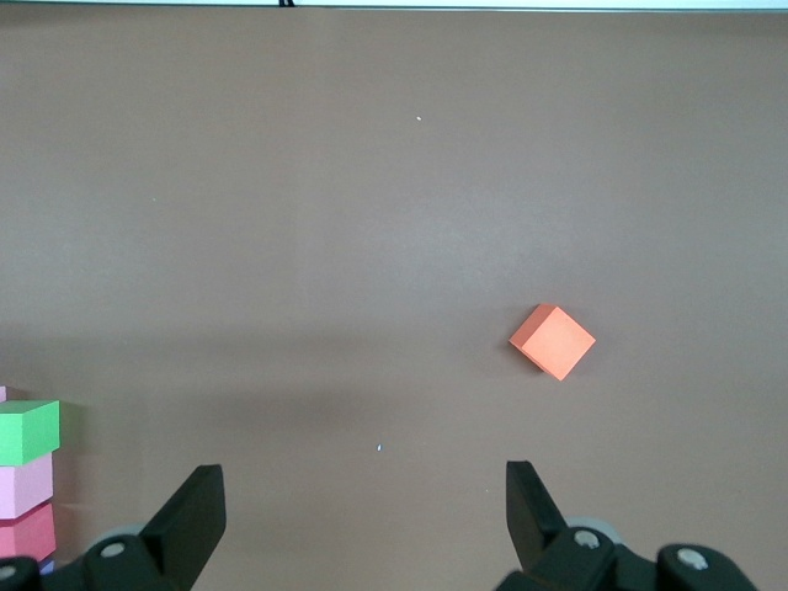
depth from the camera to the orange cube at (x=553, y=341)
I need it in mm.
527
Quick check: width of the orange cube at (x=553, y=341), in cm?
7.5
